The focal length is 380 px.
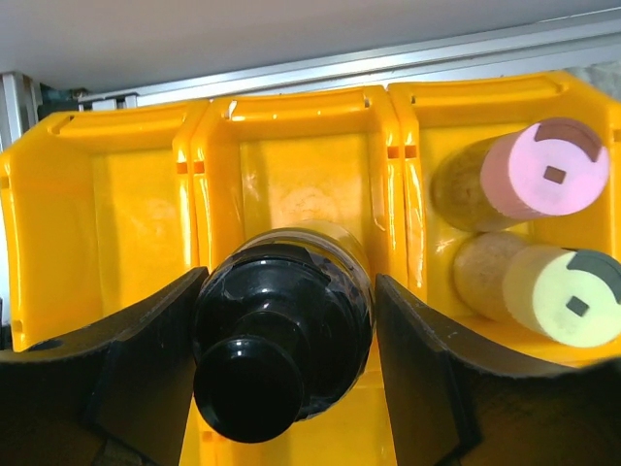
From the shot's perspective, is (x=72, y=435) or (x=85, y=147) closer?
(x=72, y=435)

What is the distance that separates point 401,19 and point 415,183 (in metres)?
0.155

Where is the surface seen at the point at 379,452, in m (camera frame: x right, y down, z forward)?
(0.055, 0.168, 0.291)

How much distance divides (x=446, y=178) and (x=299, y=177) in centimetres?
10.7

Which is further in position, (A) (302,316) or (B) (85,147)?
(B) (85,147)

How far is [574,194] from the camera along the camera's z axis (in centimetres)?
17.5

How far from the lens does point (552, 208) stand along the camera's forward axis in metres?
0.176

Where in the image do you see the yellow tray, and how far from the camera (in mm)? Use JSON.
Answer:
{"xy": [291, 102], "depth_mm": 253}

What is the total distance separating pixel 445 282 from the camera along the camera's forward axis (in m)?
0.284

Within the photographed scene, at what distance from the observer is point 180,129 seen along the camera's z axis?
0.228 meters

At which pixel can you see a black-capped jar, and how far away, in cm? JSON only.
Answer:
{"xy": [281, 330], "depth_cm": 9.7}

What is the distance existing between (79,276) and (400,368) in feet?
0.857

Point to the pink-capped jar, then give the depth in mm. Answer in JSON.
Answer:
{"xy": [543, 175], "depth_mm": 176}

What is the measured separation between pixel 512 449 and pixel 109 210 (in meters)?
0.314

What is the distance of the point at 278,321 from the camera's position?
100mm

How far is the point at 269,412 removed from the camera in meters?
0.088

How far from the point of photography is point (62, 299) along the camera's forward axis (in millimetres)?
260

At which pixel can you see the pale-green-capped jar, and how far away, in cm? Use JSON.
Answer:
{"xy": [572, 296], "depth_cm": 17.6}

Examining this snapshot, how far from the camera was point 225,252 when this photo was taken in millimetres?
236

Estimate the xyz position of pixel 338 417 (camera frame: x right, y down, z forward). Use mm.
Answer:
(22, 141, 293)
